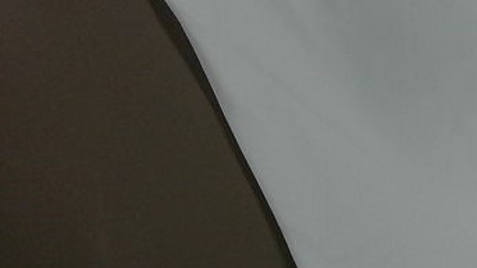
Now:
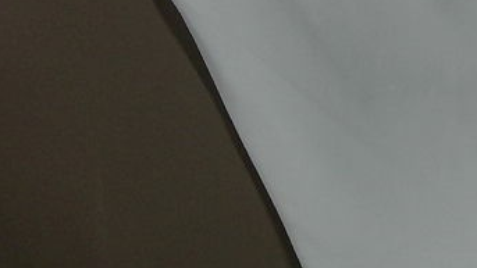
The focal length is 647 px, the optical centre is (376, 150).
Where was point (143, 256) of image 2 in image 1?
[143, 260]
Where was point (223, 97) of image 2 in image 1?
[221, 105]
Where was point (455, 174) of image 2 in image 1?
[449, 179]
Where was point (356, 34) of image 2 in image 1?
[352, 42]
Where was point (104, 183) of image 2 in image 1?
[105, 189]
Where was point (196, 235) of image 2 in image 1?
[195, 240]
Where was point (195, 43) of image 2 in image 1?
[194, 52]
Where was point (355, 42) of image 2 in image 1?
[351, 50]
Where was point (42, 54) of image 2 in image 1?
[44, 63]
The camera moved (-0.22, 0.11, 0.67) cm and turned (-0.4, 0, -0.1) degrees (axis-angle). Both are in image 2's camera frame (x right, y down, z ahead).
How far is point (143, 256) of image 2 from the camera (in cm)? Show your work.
Match in image 1: (143, 260)
Lens distortion: small
Without the rotation = (143, 260) rotated by (0.4, 0, 0.1) degrees = (143, 255)
Shift in y = 255 - 256 = -1 px, too small to triangulate
Estimated depth ≈ 32.4 cm
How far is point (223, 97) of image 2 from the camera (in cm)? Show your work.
Match in image 1: (221, 105)
Lens distortion: small
Without the rotation = (221, 105) rotated by (0.4, 0, 0.1) degrees = (221, 100)
Shift in y = 100 - 97 = 3 px, too small to triangulate
Estimated depth ≈ 34.3 cm
